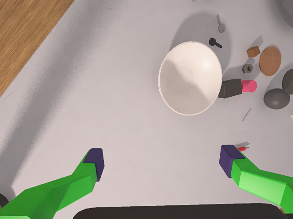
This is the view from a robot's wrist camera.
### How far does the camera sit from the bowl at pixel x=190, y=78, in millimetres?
461 mm.

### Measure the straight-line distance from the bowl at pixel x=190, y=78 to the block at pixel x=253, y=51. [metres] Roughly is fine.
0.21 m.

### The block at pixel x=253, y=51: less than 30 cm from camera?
No.

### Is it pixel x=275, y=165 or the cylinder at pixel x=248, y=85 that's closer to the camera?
The cylinder at pixel x=248, y=85.

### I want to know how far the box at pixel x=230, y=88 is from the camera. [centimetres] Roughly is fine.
48 cm.

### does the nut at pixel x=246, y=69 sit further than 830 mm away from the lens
No.

